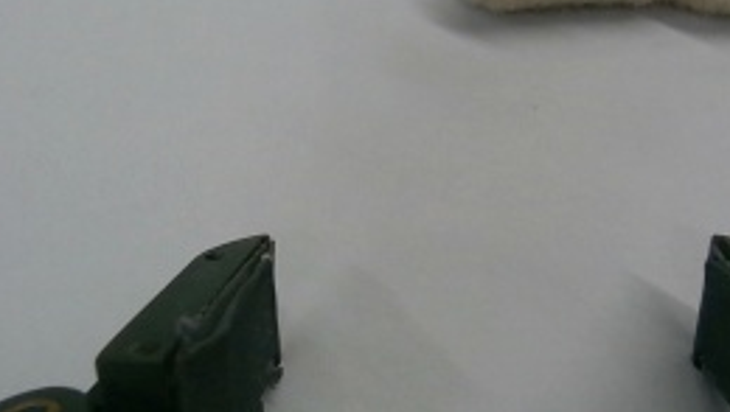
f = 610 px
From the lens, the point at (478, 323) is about one hundred five millimetres away.
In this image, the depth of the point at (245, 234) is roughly one hundred twenty millimetres.
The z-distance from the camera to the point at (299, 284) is one hundred thirteen millimetres.
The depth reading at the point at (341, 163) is one hundred twenty-seven millimetres.
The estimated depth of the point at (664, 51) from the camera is one hundred thirty-six millimetres.
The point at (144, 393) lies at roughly sixty-three millimetres from the camera.
